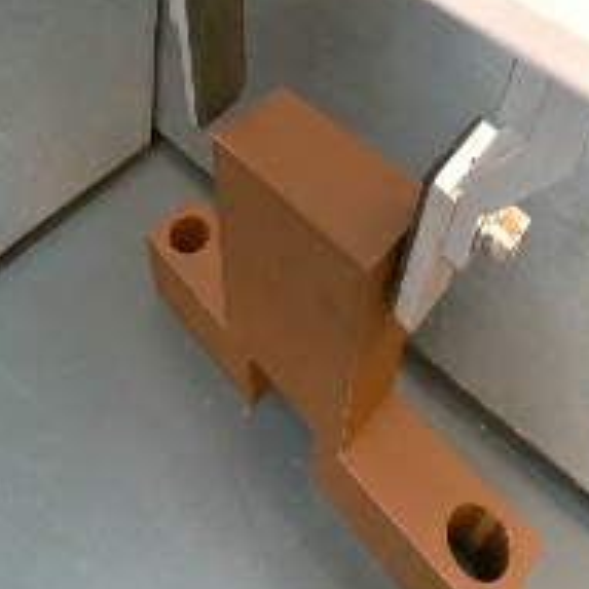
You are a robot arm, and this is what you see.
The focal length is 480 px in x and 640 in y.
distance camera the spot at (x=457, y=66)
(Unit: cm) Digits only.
21.7

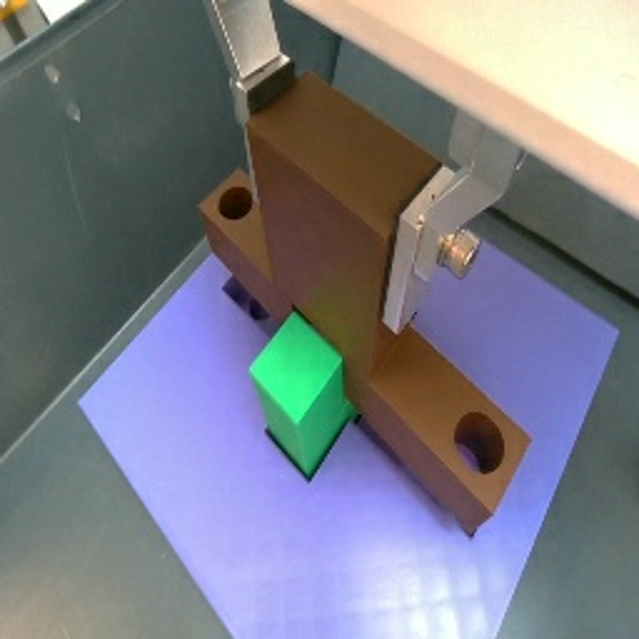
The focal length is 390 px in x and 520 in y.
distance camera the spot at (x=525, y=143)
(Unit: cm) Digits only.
6.6

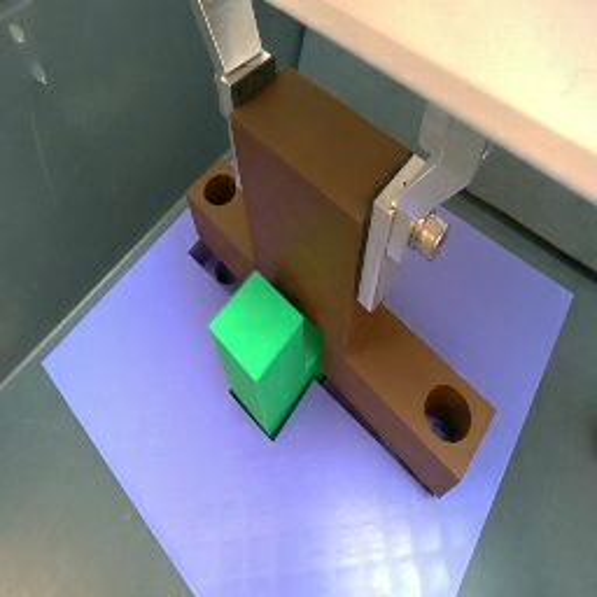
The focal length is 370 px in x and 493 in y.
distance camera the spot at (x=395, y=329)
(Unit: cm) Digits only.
17.6

